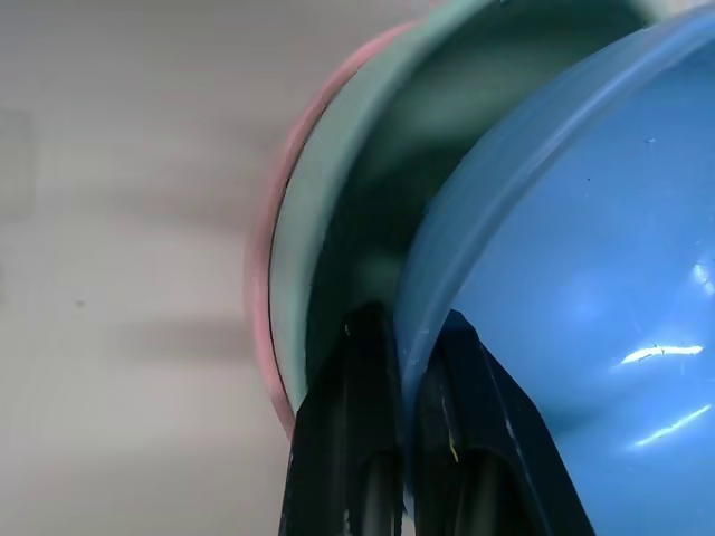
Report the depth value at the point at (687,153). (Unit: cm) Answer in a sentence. Relative to the camera, the point at (687,153) sits at a depth of 11.2 centimetres.
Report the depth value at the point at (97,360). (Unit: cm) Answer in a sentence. Relative to the camera, the point at (97,360) sits at a depth of 14.2 centimetres.
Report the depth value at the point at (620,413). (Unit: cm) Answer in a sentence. Relative to the camera, the point at (620,413) sits at a depth of 13.7 centimetres.
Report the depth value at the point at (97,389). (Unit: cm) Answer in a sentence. Relative to the camera, the point at (97,389) sits at a depth of 14.2 centimetres.
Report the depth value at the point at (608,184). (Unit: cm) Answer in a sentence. Relative to the camera, the point at (608,184) sits at a depth of 11.7 centimetres.
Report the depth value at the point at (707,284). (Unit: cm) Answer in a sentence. Relative to the camera, the point at (707,284) sits at a depth of 12.5 centimetres.
